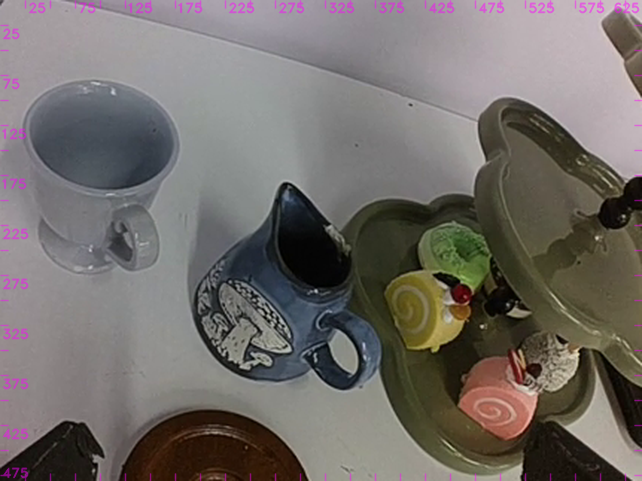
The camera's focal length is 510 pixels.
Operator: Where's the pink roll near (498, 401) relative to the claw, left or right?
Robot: right
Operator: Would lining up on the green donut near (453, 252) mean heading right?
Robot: yes
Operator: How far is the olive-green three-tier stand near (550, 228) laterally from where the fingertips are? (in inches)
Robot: 6.2in to the right
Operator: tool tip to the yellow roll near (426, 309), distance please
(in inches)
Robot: roughly 10.8in
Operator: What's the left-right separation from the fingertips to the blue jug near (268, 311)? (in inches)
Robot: 0.9in to the left
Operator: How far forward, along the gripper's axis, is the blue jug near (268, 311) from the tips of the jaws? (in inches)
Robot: roughly 6.2in
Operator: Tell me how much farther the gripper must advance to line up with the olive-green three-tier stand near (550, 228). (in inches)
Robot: roughly 8.3in
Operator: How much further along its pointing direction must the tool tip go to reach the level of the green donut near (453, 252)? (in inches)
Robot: roughly 11.5in
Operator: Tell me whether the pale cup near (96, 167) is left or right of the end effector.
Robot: left
